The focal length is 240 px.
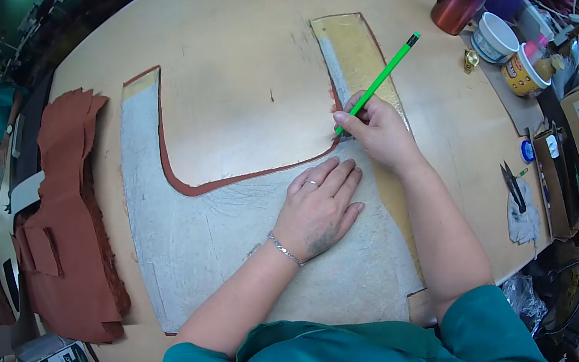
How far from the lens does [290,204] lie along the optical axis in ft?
0.928

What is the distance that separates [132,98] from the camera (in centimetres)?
35.3

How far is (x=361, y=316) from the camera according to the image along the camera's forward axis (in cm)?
28.3

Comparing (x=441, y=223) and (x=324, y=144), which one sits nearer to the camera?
(x=441, y=223)

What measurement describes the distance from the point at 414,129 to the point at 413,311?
0.893ft

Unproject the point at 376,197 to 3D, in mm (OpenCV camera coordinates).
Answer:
(116, 21, 303)

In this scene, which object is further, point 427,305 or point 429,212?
point 427,305

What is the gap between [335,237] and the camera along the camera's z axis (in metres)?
0.271

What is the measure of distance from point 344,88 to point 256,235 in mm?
243

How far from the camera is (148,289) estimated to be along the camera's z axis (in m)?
0.313

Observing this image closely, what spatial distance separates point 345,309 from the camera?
0.287 metres

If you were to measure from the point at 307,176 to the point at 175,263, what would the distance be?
0.776 ft

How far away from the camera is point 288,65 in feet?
1.094

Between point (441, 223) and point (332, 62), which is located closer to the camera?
point (441, 223)

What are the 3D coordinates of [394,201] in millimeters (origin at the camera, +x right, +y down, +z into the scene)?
(142, 26, 297)

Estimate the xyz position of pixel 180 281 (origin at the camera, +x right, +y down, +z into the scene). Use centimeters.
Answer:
(-17.1, 15.1, 31.2)

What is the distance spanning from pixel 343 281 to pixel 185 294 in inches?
9.47

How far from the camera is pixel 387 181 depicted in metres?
0.301

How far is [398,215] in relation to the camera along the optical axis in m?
0.295

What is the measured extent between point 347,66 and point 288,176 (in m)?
0.192

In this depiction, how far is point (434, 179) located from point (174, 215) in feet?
1.142
